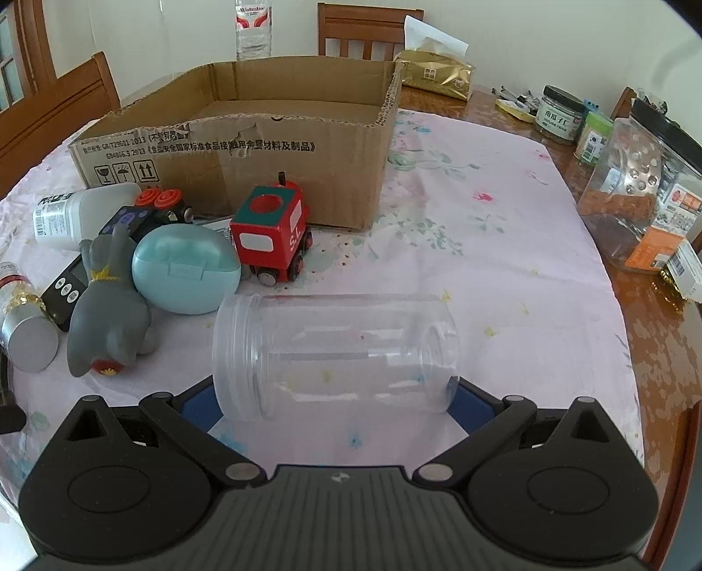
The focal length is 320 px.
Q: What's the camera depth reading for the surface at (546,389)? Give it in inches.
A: 5.8
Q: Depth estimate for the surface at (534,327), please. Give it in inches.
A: 6.7
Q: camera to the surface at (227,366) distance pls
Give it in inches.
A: 4.0
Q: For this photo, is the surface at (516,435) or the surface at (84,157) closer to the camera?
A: surface at (516,435)
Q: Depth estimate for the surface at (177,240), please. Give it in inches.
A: 5.5
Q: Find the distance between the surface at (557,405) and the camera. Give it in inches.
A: 5.6
